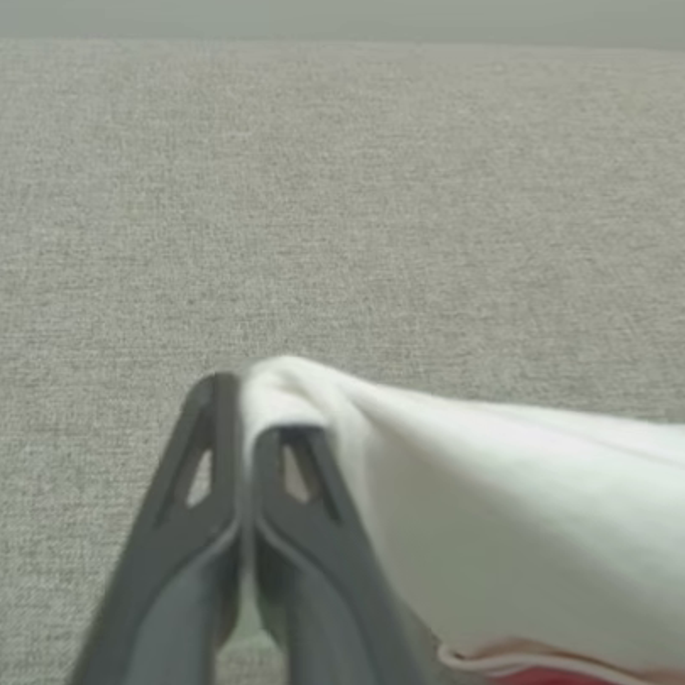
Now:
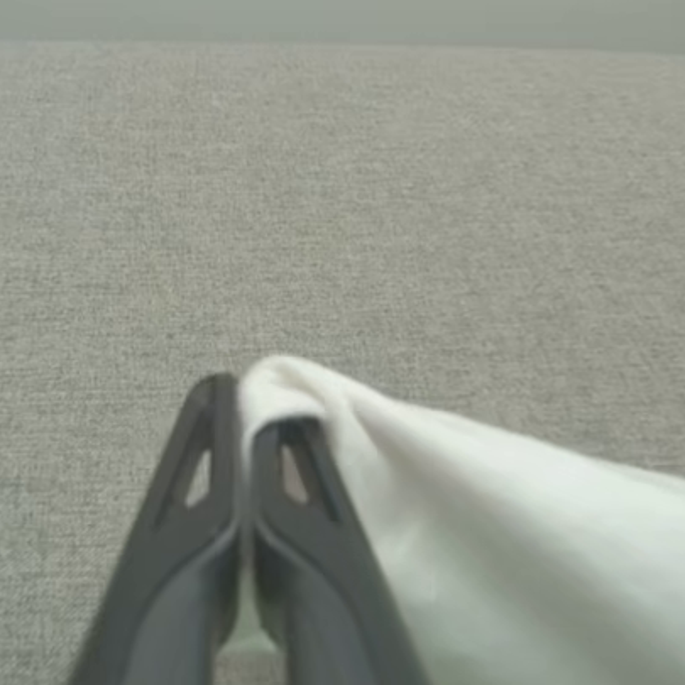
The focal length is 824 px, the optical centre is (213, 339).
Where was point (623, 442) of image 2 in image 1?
[606, 395]
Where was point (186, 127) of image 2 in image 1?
[203, 116]
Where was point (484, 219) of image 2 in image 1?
[481, 199]
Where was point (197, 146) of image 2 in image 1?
[213, 133]
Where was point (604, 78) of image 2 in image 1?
[598, 72]
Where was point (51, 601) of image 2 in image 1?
[89, 528]
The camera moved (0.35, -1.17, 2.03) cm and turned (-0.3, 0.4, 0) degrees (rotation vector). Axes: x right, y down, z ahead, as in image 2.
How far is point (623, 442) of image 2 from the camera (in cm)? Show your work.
Match in image 1: (606, 395)
Lens distortion: small
With the camera's turn undone = (606, 395) rotated by (0.3, -0.4, 0) degrees = (599, 390)
Shift in y = 390 - 442 = -52 px
Pixels from centre = 390 - 339 = 51 px
Depth = (focal length · move down - pixels from centre · move ahead) / shift = (824 · (-1.17) - 51 · 2.03) / (-52) = (-964.08 - 103.53) / (-52) = -1067.61 / (-52) = 20.5 cm
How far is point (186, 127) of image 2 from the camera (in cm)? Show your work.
Match in image 1: (203, 116)
Lens distortion: small
With the camera's turn undone = (203, 116) rotated by (0.3, -0.4, 0) degrees = (197, 111)
Shift in y = 111 - 127 = -16 px
Pixels from centre = 111 - 339 = -228 px
Depth = (focal length · move down - pixels from centre · move ahead) / shift = (824 · (-1.17) - (-228) · 2.03) / (-16) = (-964.08 - (-462.84)) / (-16) = -501.24 / (-16) = 31.3 cm
